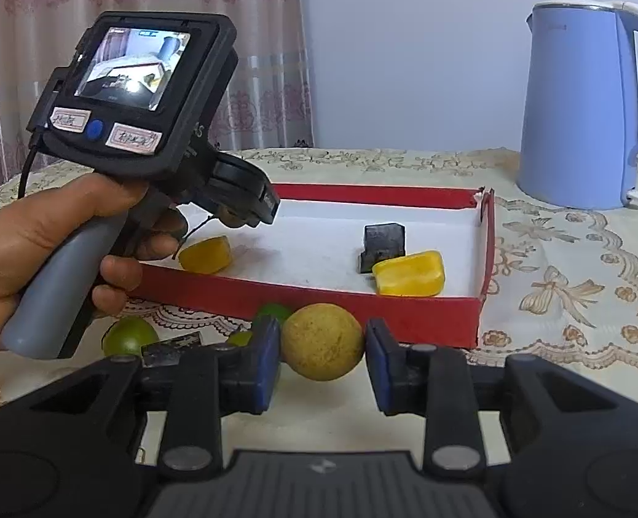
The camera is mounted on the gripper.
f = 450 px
1. What's the camera's distance to the point at (582, 118)?
41.2cm.
2. Let me know the depth of the point at (24, 252).
17.8cm.
3. Need the farther of the point at (176, 124) and the point at (347, 396) from the camera.
The point at (347, 396).
4. The point at (57, 290) closer than 30cm to the lens?
Yes.
